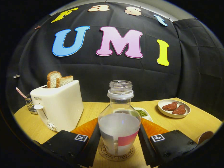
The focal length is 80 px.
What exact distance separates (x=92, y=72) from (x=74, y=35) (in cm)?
38.1

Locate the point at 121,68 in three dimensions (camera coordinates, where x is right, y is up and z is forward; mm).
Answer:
(61, 121, 521)

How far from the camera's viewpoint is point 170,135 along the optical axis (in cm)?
5.1

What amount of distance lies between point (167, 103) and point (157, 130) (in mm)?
396

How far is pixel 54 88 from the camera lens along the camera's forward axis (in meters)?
0.16

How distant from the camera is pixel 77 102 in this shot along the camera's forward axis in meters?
0.27

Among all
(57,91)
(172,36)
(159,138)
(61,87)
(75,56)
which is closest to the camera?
(159,138)

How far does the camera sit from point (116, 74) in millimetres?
524

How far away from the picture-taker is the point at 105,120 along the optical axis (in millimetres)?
92

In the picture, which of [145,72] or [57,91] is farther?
[145,72]

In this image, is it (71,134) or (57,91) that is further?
(57,91)

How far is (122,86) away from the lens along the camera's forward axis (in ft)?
0.29

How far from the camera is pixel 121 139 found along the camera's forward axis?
0.08 m

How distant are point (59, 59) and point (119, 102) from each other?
565 millimetres

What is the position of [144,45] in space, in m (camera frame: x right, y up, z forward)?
(0.250, 0.355, 0.519)

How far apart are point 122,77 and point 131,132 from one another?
1.541 feet

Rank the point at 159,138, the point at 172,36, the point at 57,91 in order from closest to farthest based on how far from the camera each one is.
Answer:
the point at 159,138 → the point at 57,91 → the point at 172,36

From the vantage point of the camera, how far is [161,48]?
546 millimetres

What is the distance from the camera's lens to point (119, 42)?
19.17 inches

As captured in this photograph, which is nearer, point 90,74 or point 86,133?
point 86,133

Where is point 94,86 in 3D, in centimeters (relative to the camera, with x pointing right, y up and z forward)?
(-11.6, -1.5, 51.4)

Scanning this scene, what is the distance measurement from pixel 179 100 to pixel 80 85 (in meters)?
0.73

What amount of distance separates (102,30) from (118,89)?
59.5 centimetres
